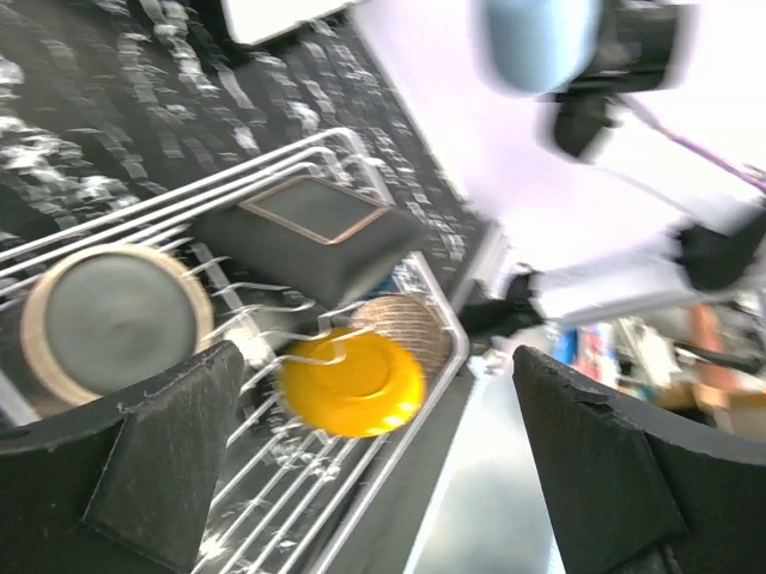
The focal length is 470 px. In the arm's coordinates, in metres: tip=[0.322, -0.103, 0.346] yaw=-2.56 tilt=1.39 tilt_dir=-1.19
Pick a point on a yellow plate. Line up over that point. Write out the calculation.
Yellow plate: at (365, 395)
Spot straight below the gripper: (70, 438)
Gap right in the picture ~ 0.214 m
Gap up in the picture ~ 0.054 m
Picture right, in the arm's axes = (cos(yaw), sin(yaw)) = (cos(-2.56), sin(-2.56)) = (-0.836, -0.549)
Picture up, in the arm's axes = (-sin(yaw), cos(yaw)) = (0.549, -0.836)
Move = gap right * picture right + gap up * picture up = 0.214 * (-0.836, -0.549) + 0.054 * (0.549, -0.836) = (-0.149, -0.163) m
New position = tip + move = (0.322, -0.103) + (-0.149, -0.163) = (0.173, -0.266) m
Distance to move = sqrt((-0.149)**2 + (-0.163)**2) = 0.221 m
Lined up to begin with (within 0.02 m)? 0.221 >= 0.02, so no
